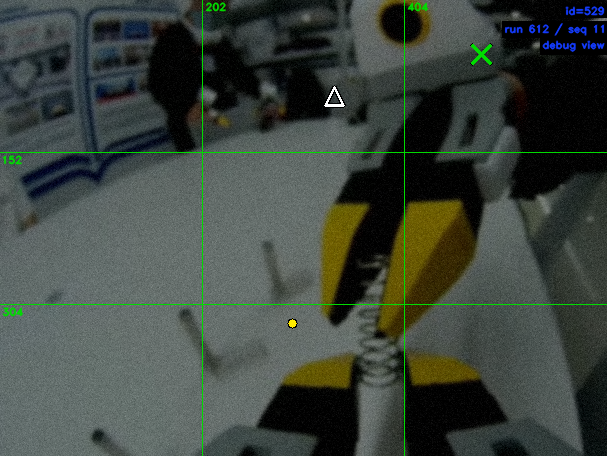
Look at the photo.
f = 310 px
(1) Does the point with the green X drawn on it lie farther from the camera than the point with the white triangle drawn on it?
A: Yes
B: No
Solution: B: No
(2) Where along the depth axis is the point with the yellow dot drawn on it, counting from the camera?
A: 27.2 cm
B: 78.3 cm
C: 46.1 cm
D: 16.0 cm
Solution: A: 27.2 cm
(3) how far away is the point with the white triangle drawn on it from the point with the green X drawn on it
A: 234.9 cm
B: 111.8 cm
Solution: A: 234.9 cm
